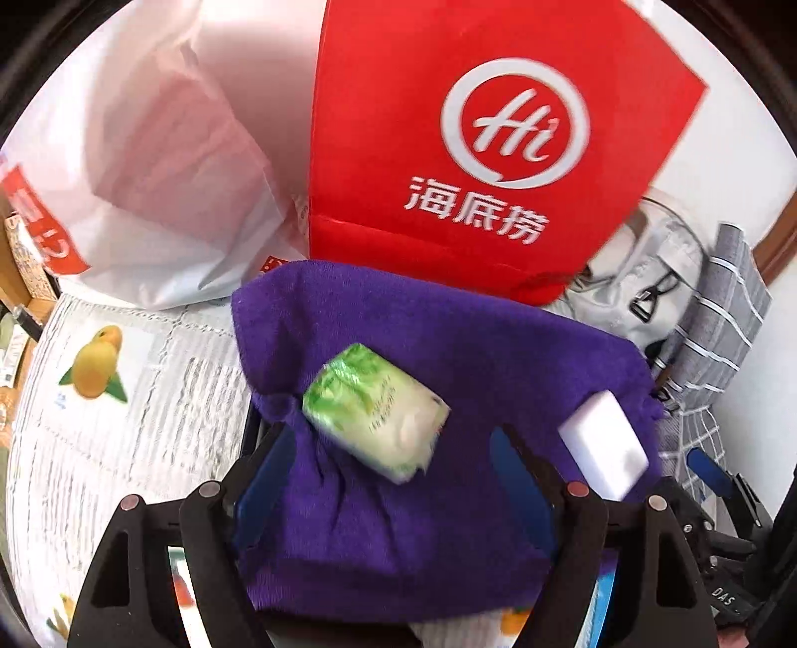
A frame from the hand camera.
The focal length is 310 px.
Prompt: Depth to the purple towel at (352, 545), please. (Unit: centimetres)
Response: Somewhere near 14.8 cm.

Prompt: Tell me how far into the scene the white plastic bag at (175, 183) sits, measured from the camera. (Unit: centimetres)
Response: I'd say 11.1 cm.

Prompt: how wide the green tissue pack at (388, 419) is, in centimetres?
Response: Around 8.0 cm across.

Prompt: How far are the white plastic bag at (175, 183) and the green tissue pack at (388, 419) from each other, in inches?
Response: I get 6.9 in.

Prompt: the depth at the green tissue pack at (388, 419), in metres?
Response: Looks like 0.167 m.

